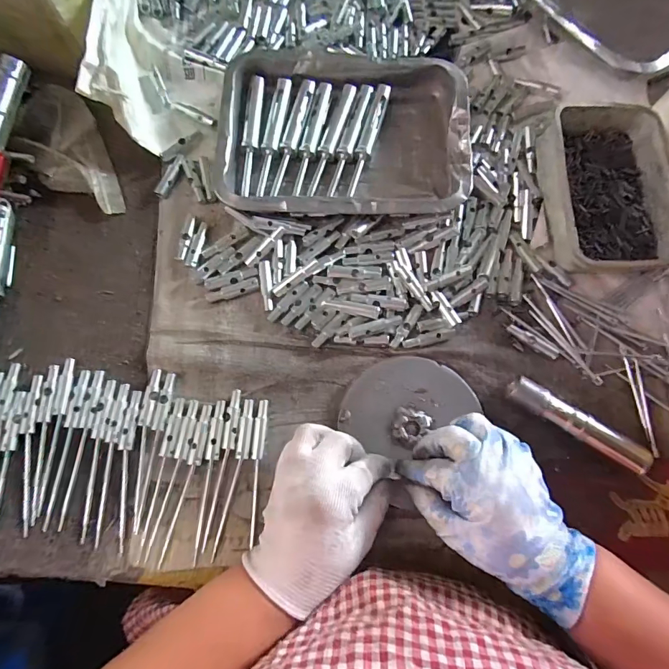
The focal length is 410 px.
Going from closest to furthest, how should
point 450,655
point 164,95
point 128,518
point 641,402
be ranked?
1. point 450,655
2. point 128,518
3. point 641,402
4. point 164,95

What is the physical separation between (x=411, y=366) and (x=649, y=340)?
23.7cm

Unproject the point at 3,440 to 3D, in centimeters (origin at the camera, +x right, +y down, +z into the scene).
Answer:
(-27.6, 8.9, 34.6)

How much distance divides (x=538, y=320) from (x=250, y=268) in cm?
28.6

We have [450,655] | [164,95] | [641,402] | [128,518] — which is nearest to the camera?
[450,655]

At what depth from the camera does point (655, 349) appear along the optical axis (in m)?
0.400

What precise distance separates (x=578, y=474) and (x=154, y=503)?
358mm

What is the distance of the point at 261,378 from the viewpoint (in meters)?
0.373

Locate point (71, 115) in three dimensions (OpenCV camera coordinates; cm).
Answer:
(-27.9, -23.2, 43.8)

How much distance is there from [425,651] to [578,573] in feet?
0.401

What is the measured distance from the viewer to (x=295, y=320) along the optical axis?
39.1 cm

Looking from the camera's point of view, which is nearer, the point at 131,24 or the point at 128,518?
the point at 128,518

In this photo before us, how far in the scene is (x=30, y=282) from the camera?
1.301ft

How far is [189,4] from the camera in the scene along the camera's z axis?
50.0cm

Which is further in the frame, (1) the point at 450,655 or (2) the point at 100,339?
(2) the point at 100,339

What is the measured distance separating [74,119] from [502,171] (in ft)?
1.495

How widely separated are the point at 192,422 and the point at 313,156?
0.294 metres

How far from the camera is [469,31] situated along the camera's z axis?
1.618 feet

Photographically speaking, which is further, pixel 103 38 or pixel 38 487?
pixel 103 38

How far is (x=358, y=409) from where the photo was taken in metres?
0.360

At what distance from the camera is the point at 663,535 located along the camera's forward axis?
0.346m

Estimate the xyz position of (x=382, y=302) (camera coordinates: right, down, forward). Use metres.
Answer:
(0.044, -0.030, 0.384)

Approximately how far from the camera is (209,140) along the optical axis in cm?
44.3
